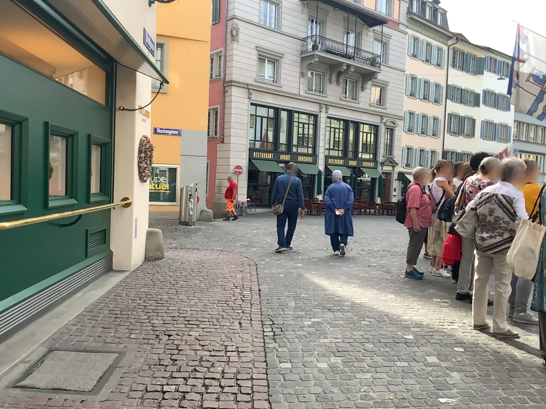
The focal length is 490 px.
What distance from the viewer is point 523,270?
12.1 ft

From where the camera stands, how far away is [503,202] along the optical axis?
429 centimetres

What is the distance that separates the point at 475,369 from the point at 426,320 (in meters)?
1.16

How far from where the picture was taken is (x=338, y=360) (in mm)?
3709

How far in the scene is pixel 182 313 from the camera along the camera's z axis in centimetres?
476

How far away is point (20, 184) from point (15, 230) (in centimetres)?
51

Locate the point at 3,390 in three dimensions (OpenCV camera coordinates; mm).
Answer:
(-1640, 1134, 2987)

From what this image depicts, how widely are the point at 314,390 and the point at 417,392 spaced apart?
643mm

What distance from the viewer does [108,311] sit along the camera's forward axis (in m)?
4.73

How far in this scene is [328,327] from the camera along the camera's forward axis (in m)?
4.49

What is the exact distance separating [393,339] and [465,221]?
1.33 metres

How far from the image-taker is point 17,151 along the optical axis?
4.23 metres

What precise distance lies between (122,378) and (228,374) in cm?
71

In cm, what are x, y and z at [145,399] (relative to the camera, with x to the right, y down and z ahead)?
(-77, 118, 297)

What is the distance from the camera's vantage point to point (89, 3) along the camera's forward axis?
11.7 feet

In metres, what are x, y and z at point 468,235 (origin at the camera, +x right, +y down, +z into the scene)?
(1.84, 0.29, 4.70)

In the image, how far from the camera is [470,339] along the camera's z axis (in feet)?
13.6
